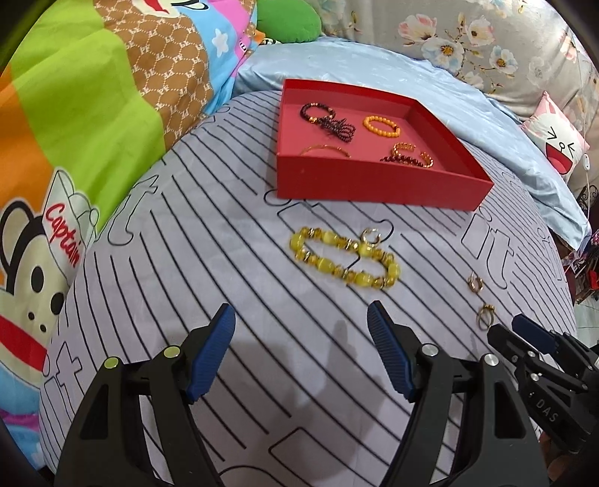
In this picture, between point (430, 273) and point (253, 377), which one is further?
point (430, 273)

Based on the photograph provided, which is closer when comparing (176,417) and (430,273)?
(176,417)

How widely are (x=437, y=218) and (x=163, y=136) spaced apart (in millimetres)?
344

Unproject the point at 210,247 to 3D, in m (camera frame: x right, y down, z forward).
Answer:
(-0.071, 0.002, 0.175)

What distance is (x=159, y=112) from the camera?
0.216 meters

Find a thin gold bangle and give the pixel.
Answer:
[325, 150]

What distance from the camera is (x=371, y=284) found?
167 millimetres

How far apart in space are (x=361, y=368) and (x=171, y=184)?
0.791 ft

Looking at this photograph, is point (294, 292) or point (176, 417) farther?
point (294, 292)

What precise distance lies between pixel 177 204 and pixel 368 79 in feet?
1.508

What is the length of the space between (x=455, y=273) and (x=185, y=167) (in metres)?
0.300

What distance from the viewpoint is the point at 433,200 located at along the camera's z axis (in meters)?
0.211

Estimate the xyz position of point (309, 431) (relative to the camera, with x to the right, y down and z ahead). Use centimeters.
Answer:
(0.6, 11.5, 10.7)

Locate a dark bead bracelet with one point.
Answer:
(325, 114)

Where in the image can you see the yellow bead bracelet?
[344,259]

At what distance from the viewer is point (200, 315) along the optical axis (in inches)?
5.70

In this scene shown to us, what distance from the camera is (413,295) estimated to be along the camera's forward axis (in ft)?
0.542

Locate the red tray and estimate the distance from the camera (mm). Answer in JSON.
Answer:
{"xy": [378, 184], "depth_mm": 193}

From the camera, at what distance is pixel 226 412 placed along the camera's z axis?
11.0cm

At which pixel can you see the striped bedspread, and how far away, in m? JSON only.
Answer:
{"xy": [210, 232], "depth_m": 0.182}

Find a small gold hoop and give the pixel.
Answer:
(371, 237)

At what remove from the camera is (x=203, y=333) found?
86mm

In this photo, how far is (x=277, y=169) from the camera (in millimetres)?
178
